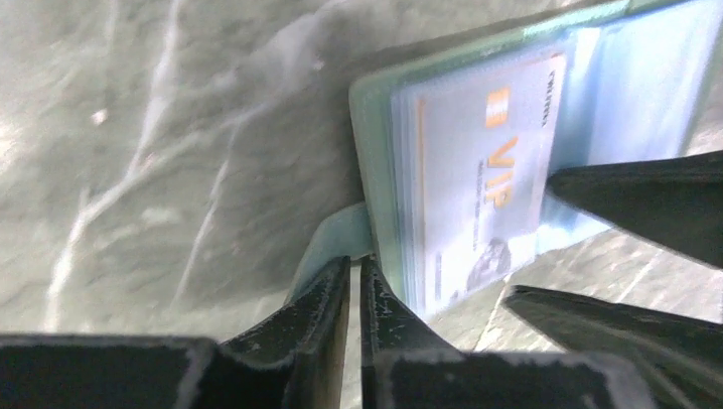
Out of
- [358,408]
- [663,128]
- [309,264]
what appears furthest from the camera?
[358,408]

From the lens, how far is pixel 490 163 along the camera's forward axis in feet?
0.462

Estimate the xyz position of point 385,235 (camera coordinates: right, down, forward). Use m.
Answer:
(0.008, 0.010, 0.141)

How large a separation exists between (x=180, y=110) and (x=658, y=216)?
0.519 feet

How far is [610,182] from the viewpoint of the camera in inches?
5.82

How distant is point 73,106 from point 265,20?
0.046m

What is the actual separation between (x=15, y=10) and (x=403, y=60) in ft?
0.283

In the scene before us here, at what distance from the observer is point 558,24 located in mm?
138

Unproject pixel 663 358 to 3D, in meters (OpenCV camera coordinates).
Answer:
(0.079, 0.040, 0.110)

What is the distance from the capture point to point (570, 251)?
0.212 m

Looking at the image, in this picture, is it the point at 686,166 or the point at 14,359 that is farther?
the point at 686,166

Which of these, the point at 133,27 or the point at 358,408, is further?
the point at 358,408

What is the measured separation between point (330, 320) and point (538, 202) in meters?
0.098

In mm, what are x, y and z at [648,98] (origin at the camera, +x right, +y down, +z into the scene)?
(113, -42, 167)

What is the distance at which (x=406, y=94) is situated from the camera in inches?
4.64

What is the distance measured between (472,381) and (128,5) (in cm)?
9.8

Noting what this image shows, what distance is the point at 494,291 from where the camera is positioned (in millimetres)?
202

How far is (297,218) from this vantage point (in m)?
0.135

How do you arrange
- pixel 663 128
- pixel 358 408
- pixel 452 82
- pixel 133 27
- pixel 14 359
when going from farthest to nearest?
pixel 358 408, pixel 663 128, pixel 452 82, pixel 133 27, pixel 14 359

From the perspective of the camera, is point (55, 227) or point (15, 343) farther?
point (55, 227)

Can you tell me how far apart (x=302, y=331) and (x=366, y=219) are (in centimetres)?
6.4

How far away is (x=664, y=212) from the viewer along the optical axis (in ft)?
0.487

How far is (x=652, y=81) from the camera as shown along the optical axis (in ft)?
0.536
